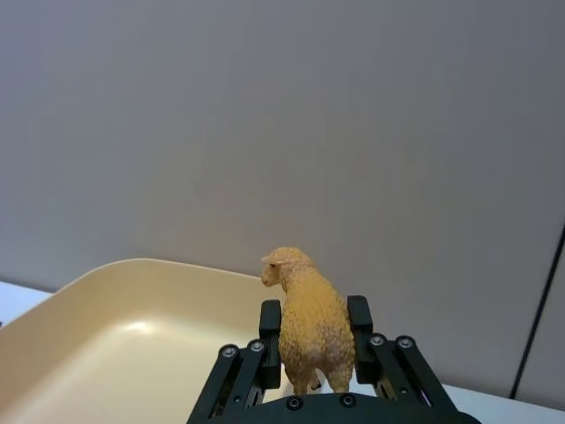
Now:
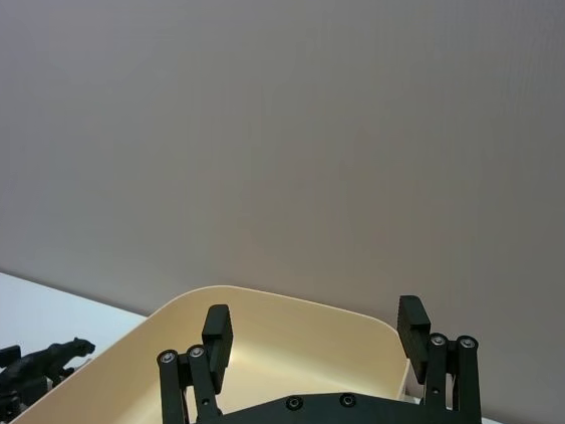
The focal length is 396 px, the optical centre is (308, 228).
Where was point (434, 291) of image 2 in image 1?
[340, 257]
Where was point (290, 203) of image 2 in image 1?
[207, 175]
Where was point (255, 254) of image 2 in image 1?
[173, 226]
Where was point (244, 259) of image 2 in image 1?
[162, 232]
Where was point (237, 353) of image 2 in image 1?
[155, 325]
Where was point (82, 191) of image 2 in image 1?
out of view
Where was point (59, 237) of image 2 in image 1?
out of view
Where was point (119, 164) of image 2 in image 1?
[27, 133]
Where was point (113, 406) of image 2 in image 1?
[20, 380]
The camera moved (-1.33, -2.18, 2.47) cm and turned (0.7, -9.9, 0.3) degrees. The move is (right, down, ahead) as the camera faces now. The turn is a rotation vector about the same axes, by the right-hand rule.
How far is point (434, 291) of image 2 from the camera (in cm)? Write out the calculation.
Same point in image 1: (340, 257)
Lens distortion: small
With the camera's turn undone = (340, 257) rotated by (-0.7, 9.9, -0.3) degrees = (411, 262)
Disparity in y = 262 − 291 = -29 px
Pixels from centre = 262 − 228 = 34 px
Depth = (focal length × move down − pixels from centre × move ahead) ÷ disparity = (396 × (-2.18) − 34 × 2.47) ÷ (-29) = (-863.28 − 83.98) ÷ (-29) = -947.26 ÷ (-29) = 32.7 cm
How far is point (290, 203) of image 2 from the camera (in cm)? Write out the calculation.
Same point in image 1: (207, 175)
Lens distortion: small
With the camera's turn undone = (207, 175) rotated by (-0.7, 9.9, -0.3) degrees = (277, 182)
Disparity in y = 182 − 203 = -21 px
Pixels from centre = 182 − 228 = -46 px
Depth = (focal length × move down − pixels from centre × move ahead) ÷ disparity = (396 × (-2.18) − (-46) × 2.47) ÷ (-21) = (-863.28 − (-113.62)) ÷ (-21) = -749.66 ÷ (-21) = 35.7 cm
